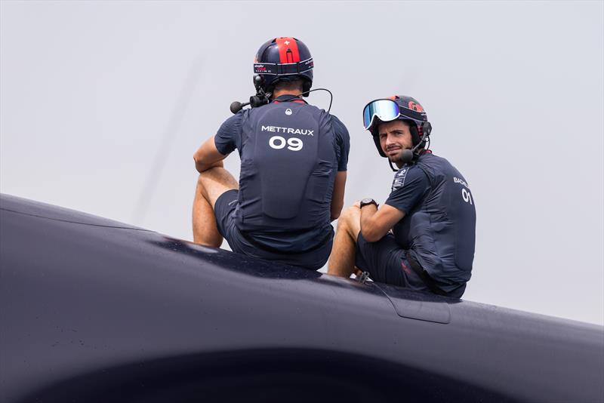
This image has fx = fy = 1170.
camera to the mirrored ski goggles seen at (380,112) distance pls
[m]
4.89 m
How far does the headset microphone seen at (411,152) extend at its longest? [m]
0.24 m
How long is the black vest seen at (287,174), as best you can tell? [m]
0.56 m
